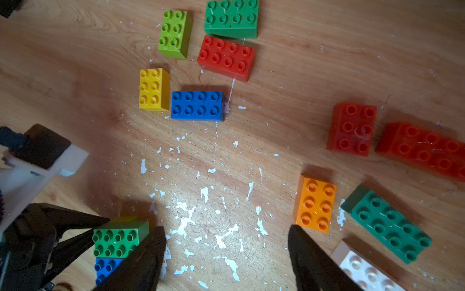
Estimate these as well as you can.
<question>If the picture were mirrored vertically, on which side of the blue brick seen at (x=199, y=105) would the green brick seen at (x=402, y=238) show up, right or left?
[A] right [B] left</question>
<answer>[A]</answer>
<question>If something is placed just right of the green brick seen at (x=402, y=238) in the picture, is it on the side of the green brick seen at (x=402, y=238) that faces the blue brick seen at (x=199, y=105)?
[A] yes [B] no</question>
<answer>[B]</answer>
<question>Which of the green brick seen at (x=402, y=238) or the blue brick seen at (x=199, y=105) sits with a smaller gap to the image's lower border?
[A] the blue brick [B] the green brick</question>
<answer>[B]</answer>
